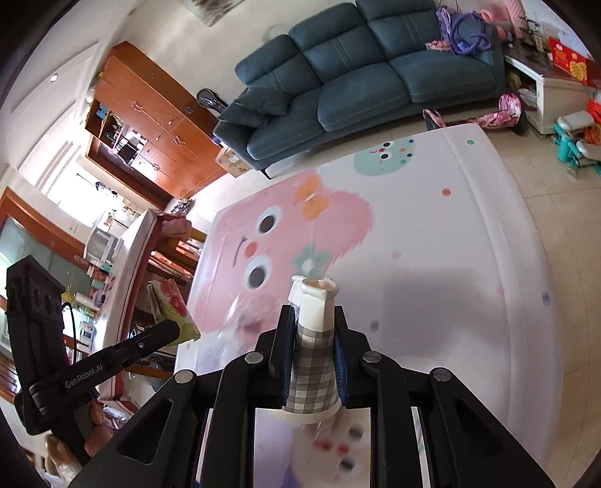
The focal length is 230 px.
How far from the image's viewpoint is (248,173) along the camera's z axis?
2.329m

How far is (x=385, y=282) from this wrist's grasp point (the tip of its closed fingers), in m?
0.160

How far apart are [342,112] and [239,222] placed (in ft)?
3.893

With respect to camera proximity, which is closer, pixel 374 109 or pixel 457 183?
pixel 457 183

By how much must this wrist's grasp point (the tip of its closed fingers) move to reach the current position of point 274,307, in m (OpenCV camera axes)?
(-0.052, 0.038, 0.197)

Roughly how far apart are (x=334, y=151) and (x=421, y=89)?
795mm

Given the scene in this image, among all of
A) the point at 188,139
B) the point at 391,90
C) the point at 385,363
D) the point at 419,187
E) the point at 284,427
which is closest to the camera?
the point at 385,363

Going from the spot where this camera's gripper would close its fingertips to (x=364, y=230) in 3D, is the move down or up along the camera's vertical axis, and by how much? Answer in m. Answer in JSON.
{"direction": "up", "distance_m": 0.072}

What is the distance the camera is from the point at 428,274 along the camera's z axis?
24.0cm

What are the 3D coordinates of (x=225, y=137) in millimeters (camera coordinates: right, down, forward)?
(-679, -963, 1605)

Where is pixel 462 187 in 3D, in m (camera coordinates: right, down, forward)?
(0.211, -0.095, 0.258)

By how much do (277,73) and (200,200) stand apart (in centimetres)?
185.5

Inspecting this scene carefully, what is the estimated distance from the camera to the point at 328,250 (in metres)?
0.325

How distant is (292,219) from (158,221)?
1329mm

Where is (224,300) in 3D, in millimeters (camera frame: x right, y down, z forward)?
(-154, 79, 390)

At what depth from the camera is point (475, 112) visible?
1.005m

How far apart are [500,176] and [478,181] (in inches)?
1.58

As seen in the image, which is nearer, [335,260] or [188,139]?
[335,260]

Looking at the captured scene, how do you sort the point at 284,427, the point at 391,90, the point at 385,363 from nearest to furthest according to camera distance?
the point at 385,363
the point at 284,427
the point at 391,90

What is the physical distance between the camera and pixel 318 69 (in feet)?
4.727

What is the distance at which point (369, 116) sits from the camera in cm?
123.8

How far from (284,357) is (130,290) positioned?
145.5 centimetres

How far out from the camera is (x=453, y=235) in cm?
24.1

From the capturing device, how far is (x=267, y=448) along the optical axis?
0.740ft

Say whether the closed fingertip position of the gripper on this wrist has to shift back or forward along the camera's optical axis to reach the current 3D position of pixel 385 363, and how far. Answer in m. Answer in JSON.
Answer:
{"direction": "back", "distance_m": 0.059}

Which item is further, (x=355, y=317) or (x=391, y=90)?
(x=391, y=90)

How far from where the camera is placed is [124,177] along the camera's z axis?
3.260m
